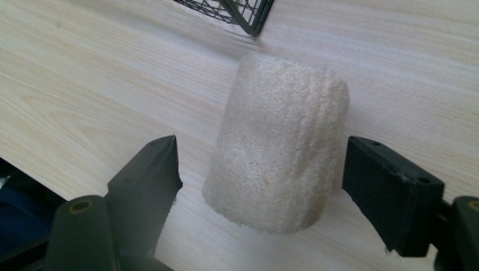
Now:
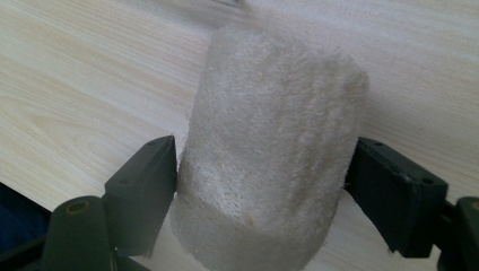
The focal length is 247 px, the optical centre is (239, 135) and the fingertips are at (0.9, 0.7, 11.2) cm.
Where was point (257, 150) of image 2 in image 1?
[272, 129]
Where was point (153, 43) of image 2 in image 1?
[189, 70]
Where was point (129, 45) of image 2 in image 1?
[170, 71]
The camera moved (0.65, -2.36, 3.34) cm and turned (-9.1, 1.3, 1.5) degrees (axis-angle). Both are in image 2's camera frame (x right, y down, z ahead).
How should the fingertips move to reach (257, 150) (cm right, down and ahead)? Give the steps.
Match in image 1: (272, 129)
Lens distortion: small
Without the rotation = (272, 129) rotated by (9.1, -1.3, -1.5) degrees = (266, 89)
Disparity in y = 89 - 150 = -61 px
Pixels from centre = 89 - 135 = -46 px
Depth = (focal length * move down - pixels from centre * move ahead) / disparity = (247 * (-2.36) - (-46) * 3.34) / (-61) = (-582.92 - (-153.64)) / (-61) = -429.28 / (-61) = 7.0 cm
Right of the camera = (x - centre x) * depth / focal length = (257 - 239) * 7.0 / 247 = 0.5 cm
Down from the camera = (y - centre y) * depth / focal length = (150 - 135) * 7.0 / 247 = 0.4 cm
Offset = (right, down, depth) - fingertips = (0.5, 0.4, 7.0) - (0.9, 0.7, 11.2) = (-0.4, -0.3, -4.2) cm
Between the fingers? maybe
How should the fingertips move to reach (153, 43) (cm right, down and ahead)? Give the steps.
Match in image 1: (189, 70)
Lens distortion: small
Without the rotation = (189, 70) rotated by (9.1, -1.3, -1.5) degrees = (178, 27)
Disparity in x = 178 - 153 = 25 px
Pixels from centre = 178 - 239 = -61 px
Depth = (focal length * move right - pixels from centre * move ahead) / disparity = (247 * 0.65 - (-61) * 3.34) / 25 = (160.55 - (-203.74)) / 25 = 364.29 / 25 = 14.6 cm
Right of the camera = (x - centre x) * depth / focal length = (153 - 239) * 14.6 / 247 = -5.1 cm
Down from the camera = (y - centre y) * depth / focal length = (43 - 135) * 14.6 / 247 = -5.4 cm
Offset = (right, down, depth) - fingertips = (-5.1, -5.4, 14.6) - (0.9, 0.7, 11.2) = (-6.0, -6.1, 3.4) cm
Between the fingers? no
